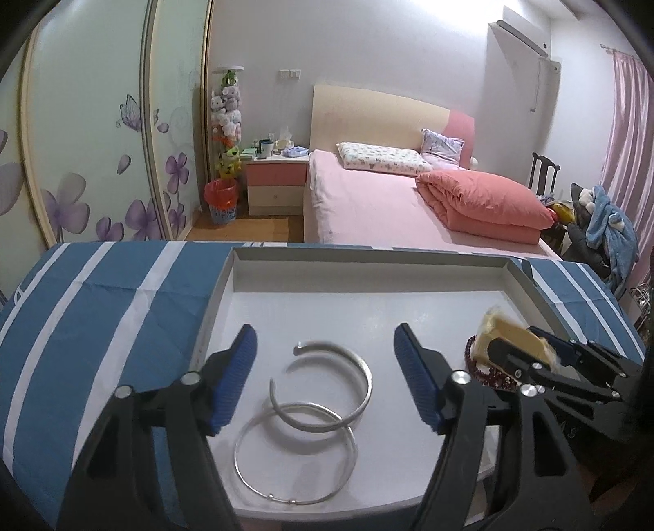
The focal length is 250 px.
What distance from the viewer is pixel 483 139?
1.907 meters

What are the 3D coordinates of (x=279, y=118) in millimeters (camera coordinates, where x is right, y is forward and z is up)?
(-376, 1747, 1196)

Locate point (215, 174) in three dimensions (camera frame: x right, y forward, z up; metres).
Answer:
(-0.935, 1.873, 0.781)

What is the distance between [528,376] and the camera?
10.4 centimetres

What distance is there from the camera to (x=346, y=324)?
0.208 meters

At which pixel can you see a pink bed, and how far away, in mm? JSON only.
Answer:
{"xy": [368, 204], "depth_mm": 1166}

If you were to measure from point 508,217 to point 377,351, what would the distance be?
1.180m

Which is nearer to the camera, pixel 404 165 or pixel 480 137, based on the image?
pixel 404 165

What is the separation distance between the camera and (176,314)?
0.641ft

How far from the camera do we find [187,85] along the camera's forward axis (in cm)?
120.9

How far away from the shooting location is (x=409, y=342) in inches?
3.64

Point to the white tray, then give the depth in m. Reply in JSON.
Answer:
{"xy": [368, 262], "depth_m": 0.244}

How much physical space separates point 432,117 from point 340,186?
125.4cm

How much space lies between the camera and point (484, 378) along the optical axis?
0.159 meters

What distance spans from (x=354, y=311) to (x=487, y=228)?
1114 millimetres

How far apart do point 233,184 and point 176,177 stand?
47.8cm

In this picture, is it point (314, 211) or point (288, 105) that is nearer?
point (314, 211)

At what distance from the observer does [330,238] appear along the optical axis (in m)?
0.915

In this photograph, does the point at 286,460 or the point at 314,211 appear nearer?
the point at 286,460
